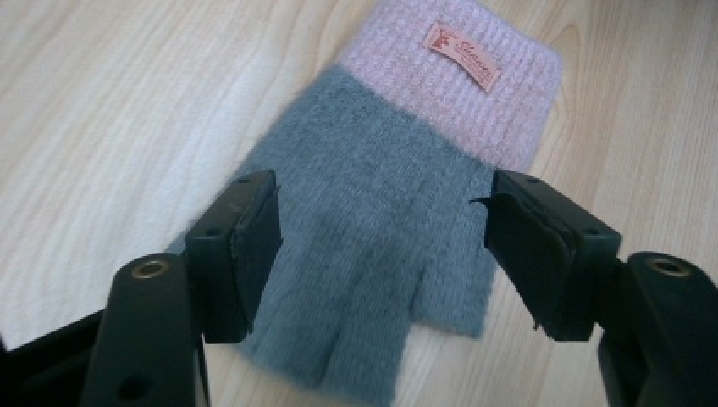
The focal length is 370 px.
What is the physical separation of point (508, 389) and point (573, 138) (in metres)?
0.12

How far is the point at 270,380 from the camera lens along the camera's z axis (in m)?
0.14

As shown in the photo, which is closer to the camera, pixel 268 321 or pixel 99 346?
pixel 99 346

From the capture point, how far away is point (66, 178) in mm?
143

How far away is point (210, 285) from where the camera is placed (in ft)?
0.24

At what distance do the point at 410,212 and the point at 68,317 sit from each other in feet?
0.43

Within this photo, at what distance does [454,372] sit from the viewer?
0.15 m

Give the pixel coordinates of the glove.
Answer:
(381, 160)

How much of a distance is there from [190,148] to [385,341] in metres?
0.11

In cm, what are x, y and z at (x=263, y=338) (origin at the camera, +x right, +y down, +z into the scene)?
(-3.4, 4.8, 13.1)

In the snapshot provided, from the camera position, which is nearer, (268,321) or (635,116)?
(268,321)

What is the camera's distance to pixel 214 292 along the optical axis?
0.244ft

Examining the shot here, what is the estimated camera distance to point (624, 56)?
198 millimetres

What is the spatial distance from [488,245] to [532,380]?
0.08 metres

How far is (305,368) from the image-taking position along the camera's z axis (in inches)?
5.12

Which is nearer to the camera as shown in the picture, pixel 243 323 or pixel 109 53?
pixel 243 323

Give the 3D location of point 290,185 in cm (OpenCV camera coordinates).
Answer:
(-2.6, -0.7, 14.1)

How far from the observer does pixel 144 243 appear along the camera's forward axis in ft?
0.46
